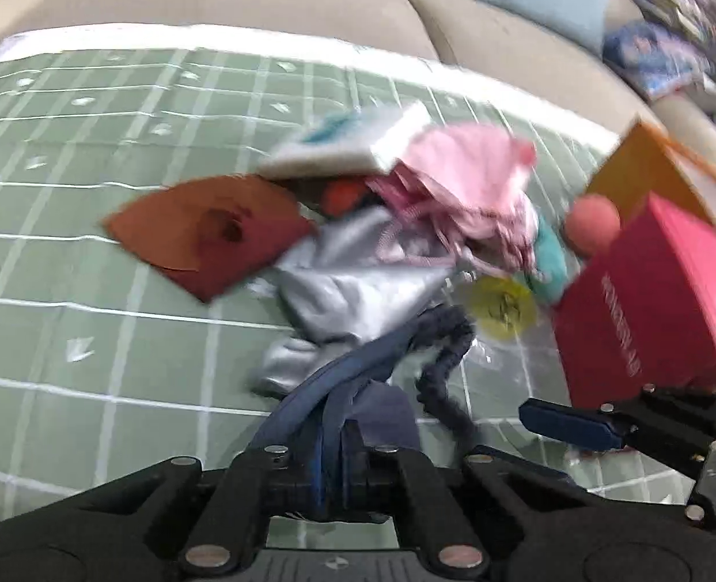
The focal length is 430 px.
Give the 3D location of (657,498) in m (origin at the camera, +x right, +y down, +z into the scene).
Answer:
(0.216, 0.139, 0.223)

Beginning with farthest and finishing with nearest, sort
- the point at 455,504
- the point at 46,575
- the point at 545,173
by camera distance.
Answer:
1. the point at 545,173
2. the point at 455,504
3. the point at 46,575

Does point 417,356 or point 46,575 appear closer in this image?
point 46,575

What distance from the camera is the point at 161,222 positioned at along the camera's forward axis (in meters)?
0.237

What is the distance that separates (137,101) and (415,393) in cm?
32.3

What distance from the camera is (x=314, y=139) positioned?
264mm

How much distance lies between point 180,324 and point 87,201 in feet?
0.386

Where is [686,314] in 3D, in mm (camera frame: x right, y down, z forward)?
(167, 7, 171)

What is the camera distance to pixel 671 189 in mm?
288

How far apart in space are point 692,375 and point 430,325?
142 mm

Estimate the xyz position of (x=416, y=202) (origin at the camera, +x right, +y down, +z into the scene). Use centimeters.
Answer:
(3.4, -5.1, 24.3)

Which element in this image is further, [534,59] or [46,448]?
[534,59]

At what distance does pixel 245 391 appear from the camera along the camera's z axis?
198 mm

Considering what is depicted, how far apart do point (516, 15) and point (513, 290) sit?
3.241 feet

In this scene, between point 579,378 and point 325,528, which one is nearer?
point 325,528

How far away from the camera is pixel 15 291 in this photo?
18.7 cm

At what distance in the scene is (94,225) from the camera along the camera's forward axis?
0.227 meters

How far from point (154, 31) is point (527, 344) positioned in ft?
1.678

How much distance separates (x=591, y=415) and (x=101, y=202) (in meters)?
0.304

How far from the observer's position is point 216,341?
0.685ft

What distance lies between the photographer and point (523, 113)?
1.637 ft

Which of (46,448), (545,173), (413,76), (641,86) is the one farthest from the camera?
(641,86)

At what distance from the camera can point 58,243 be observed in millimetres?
213
